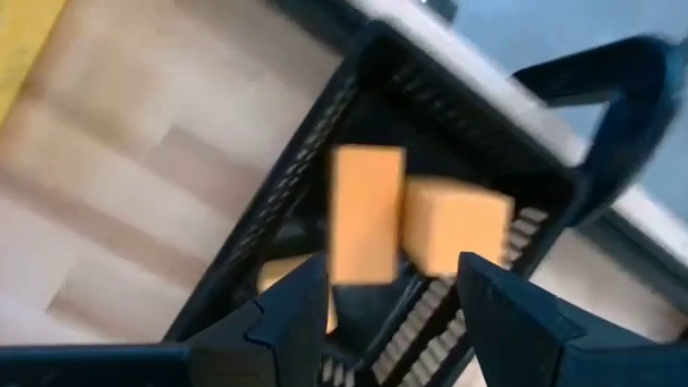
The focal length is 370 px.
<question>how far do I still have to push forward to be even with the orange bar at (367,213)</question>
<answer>The approach-axis offset between the TCP and the orange bar at (367,213) is 0.055 metres.</answer>
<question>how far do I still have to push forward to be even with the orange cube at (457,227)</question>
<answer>The approach-axis offset between the TCP and the orange cube at (457,227) is 0.033 metres.</answer>
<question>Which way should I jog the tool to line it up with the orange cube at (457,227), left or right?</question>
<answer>To reach the orange cube at (457,227), the hand has to go right.</answer>
